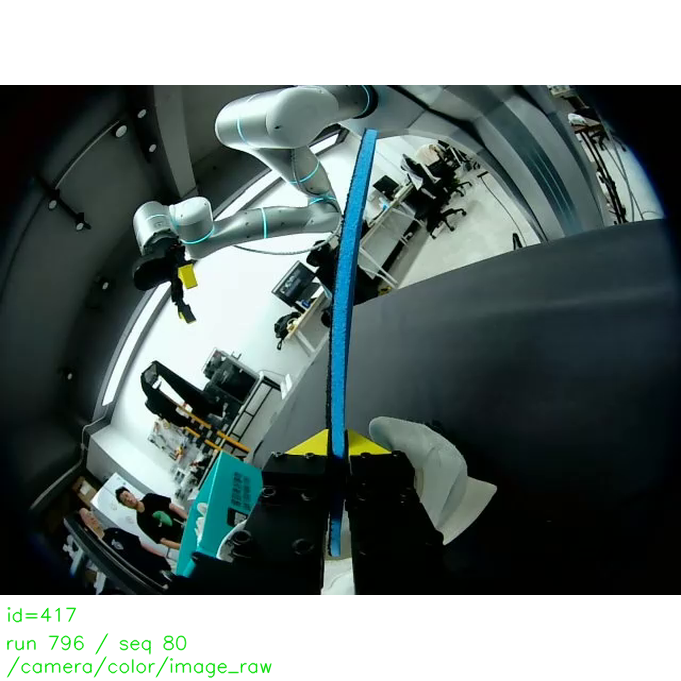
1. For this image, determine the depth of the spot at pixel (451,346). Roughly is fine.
Roughly 0.3 m from the viewpoint.
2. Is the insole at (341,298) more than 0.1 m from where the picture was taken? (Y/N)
N
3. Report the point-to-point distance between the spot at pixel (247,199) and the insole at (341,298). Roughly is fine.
About 3.5 m, straight-line.
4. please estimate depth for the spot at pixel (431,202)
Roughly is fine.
2.6 m, roughly.
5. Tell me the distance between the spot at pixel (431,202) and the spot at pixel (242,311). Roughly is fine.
I'd say 3.1 m.
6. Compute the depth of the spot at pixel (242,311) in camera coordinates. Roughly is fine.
About 2.8 m.
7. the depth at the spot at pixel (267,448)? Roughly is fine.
0.7 m from the camera.
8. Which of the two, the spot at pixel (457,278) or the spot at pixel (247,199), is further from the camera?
The farther one is the spot at pixel (247,199).
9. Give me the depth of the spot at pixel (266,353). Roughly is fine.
Approximately 2.9 m.
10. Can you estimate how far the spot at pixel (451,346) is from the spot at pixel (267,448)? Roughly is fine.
Best guess: 0.6 m.
